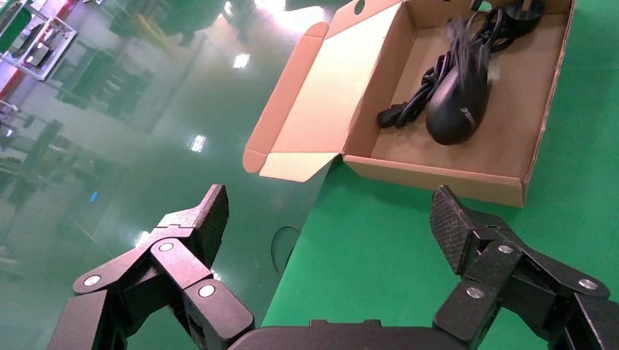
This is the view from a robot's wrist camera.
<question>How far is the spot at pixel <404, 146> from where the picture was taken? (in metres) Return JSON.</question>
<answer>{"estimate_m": 0.385}</answer>
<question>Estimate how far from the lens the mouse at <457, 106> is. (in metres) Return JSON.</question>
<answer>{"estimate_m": 0.315}</answer>
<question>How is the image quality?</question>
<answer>Slightly soft, with some blur</answer>
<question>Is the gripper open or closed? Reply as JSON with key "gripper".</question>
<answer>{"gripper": "open"}</answer>
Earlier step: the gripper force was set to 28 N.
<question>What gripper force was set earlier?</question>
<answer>The gripper force was set to 28 N.</answer>
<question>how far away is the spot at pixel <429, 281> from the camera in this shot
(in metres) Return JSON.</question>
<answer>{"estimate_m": 0.311}</answer>
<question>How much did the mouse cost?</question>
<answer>I can't tell the mouse's price from the photo.</answer>
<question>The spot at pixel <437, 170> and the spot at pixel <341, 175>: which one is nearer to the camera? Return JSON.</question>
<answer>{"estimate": "spot at pixel <437, 170>"}</answer>
